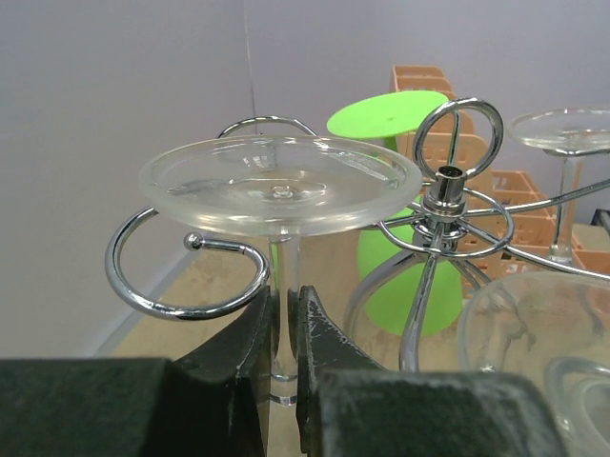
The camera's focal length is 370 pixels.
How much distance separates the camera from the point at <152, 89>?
That's 53.2 cm.
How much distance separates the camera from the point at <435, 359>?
That's 47.1 cm.
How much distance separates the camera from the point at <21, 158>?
That's 37.5 cm.
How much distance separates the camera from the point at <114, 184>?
That's 49.6 cm.
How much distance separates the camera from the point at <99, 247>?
That's 48.8 cm.
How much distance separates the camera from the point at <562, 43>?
That's 61.5 cm.
